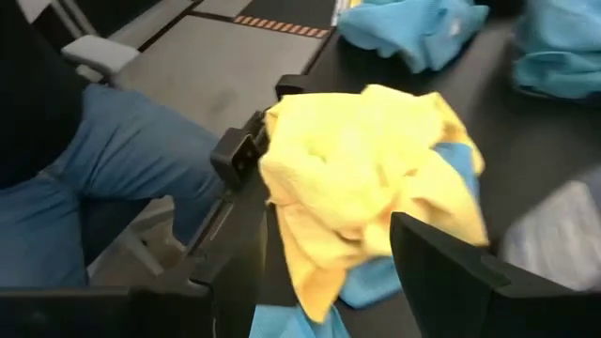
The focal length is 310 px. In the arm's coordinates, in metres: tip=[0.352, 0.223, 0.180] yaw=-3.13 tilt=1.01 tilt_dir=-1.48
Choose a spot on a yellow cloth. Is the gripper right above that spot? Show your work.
Yellow cloth: at (362, 178)
Where the gripper would land: (343, 318)
Error right in the image ~ 0.023 m
Error up in the image ~ 0.094 m
Image right, in the arm's axes = (cos(yaw), sin(yaw)) = (cos(-3.13), sin(-3.13)) = (-1.000, -0.012)
Image up, in the arm's axes = (-sin(yaw), cos(yaw)) = (0.012, -1.000)
Move = error right * image right + error up * image up = 0.023 * (-1.000, -0.012) + 0.094 * (0.012, -1.000) = (-0.022, -0.094) m
Goal = tip + move = (0.352, 0.223) + (-0.022, -0.094) = (0.330, 0.129) m
Length of the move = sqrt((-0.022)**2 + (-0.094)**2) = 0.097 m
Lined up (within 0.02 m)? 0.097 >= 0.02, so no
